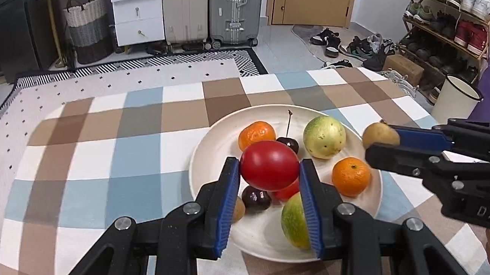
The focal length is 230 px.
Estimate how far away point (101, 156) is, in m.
0.273
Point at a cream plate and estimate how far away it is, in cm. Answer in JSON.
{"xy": [257, 234], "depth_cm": 22.1}
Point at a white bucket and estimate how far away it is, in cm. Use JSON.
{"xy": [458, 98], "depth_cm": 105.2}
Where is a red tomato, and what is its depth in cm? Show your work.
Location: (270, 166)
Edges: (269, 140), (269, 191)
Size in the image = 191 - 140 = 51 px
Actual size ≈ 2.8 cm
Distance from the camera = focal length · actual size / size in the image = 230 · 2.8 / 51 = 12.6 cm
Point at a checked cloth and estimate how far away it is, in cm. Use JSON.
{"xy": [100, 160], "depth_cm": 26.6}
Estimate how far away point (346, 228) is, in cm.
6.7
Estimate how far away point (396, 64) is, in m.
1.581
